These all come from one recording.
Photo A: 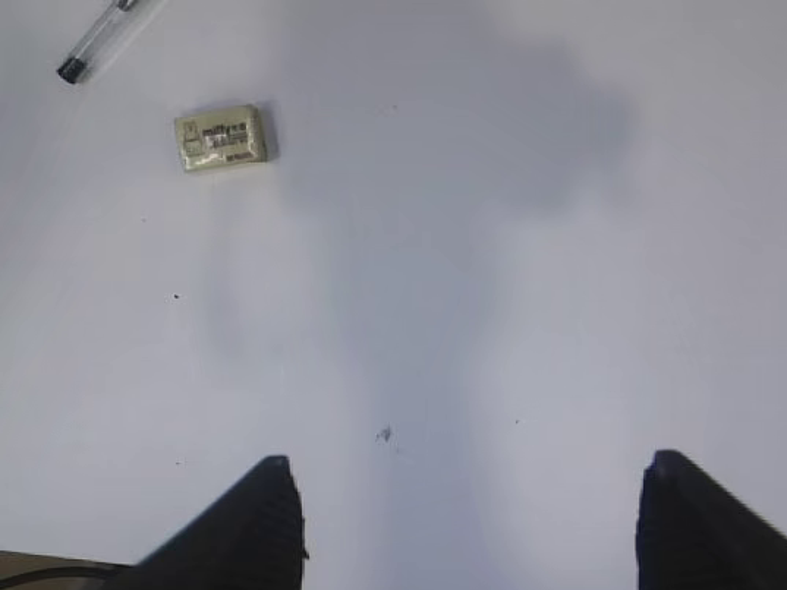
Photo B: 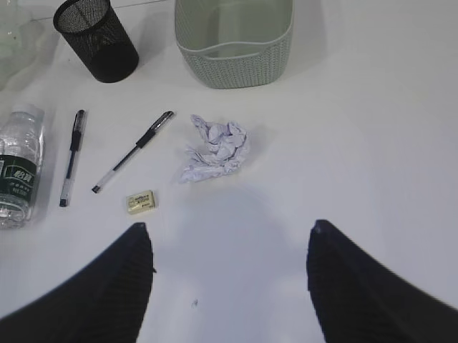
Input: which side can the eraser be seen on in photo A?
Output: left
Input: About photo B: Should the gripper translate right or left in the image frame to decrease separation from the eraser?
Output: left
